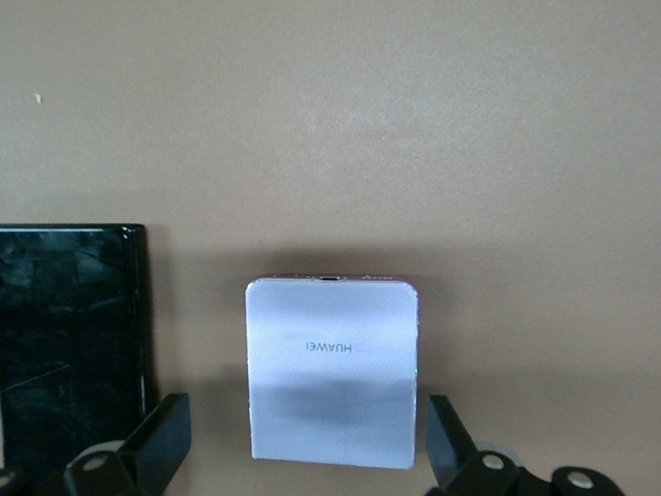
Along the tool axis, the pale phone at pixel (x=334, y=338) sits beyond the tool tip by 0.009 meters.
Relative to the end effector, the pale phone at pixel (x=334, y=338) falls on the right.
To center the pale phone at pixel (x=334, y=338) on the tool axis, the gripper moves 0.010 meters to the right and 0.025 meters up.
